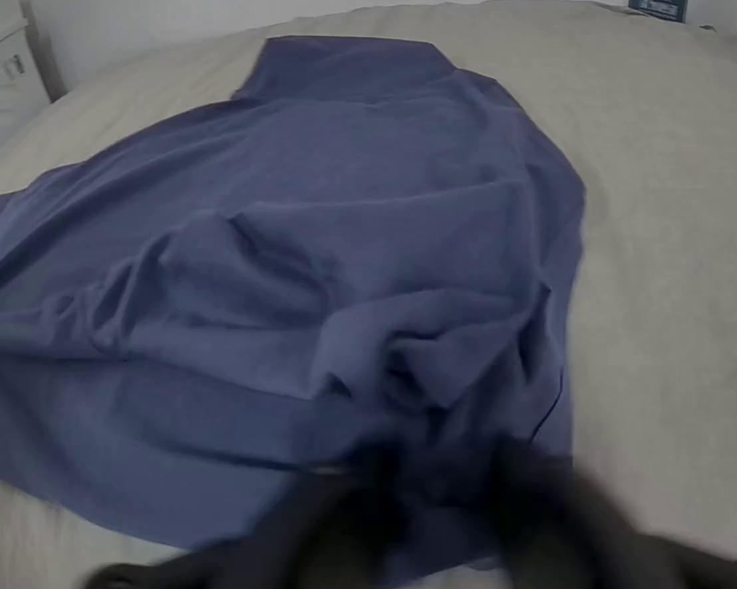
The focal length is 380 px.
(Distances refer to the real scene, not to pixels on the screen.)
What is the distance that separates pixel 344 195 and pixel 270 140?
125 millimetres

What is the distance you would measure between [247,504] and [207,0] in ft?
3.724

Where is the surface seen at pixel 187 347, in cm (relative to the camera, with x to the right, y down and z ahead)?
(-10.8, 3.1, 21.1)

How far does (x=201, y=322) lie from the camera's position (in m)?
0.223

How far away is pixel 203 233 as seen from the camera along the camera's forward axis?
0.233 metres

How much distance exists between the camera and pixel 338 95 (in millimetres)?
370

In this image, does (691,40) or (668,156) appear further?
(691,40)

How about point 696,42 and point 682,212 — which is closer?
point 682,212

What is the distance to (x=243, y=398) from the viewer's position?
19.3cm

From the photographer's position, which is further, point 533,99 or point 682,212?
point 533,99

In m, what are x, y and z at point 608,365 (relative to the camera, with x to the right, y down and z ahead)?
(0.089, 0.028, 0.122)

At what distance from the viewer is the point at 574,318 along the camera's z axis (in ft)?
0.477

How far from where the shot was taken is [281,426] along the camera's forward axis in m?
0.180

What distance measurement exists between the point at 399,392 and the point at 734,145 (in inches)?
12.58

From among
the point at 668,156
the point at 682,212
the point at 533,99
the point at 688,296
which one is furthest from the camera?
the point at 533,99

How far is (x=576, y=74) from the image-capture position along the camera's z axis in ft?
0.934

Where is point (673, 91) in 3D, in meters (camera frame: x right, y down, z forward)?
(0.290, -0.204, 0.251)

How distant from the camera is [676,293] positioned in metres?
0.132

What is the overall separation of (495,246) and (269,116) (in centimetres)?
28.8

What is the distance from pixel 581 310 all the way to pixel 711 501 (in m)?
0.095

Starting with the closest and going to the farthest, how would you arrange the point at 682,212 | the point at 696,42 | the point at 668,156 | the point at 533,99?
the point at 682,212
the point at 668,156
the point at 533,99
the point at 696,42

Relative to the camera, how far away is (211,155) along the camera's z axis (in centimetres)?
34.3

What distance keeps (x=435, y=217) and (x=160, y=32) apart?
3.809 ft
